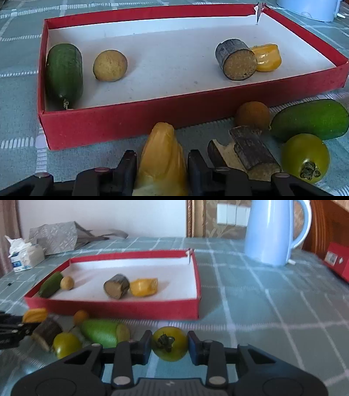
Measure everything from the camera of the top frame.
[INFO] depth to the cucumber at pixel [64, 75]: 20.2 cm
[INFO] the small round fruit at pixel [109, 65] span across: 3.2 cm
[INFO] the orange ball at pixel [252, 115] depth: 19.4 cm
[INFO] camera depth of the dark cut stub at pixel [235, 65]: 25.7 cm
[INFO] the tray at pixel [194, 110] depth: 19.6 cm
